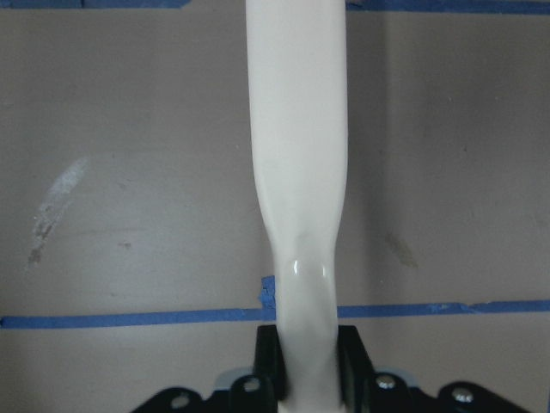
Prompt: How far is the point at (204,348) from me, looking through this camera? Use centimetres. Digits only.
Response: 31.0

Prompt: Compared with the point at (329,226), is the point at (508,122) closer to the camera? Return a boolean.
Response: False

Prompt: Tell me the distance between the camera and the point at (406,97). Use centimetres. Digits only.
Response: 29.8

Prompt: Between the point at (491,312) and the point at (508,122), how far is it? Use centimetres. Digits only.
Response: 15.0

Prompt: What distance is the point at (439,326) from the camera at? Use centimetres. Digits only.
Response: 31.9

Prompt: Camera-to-point at (491,312) range? Use centimetres. Digits only.
Response: 32.0

Prompt: The point at (237,311) is how far from the camera? Use centimetres. Digits only.
Response: 30.8

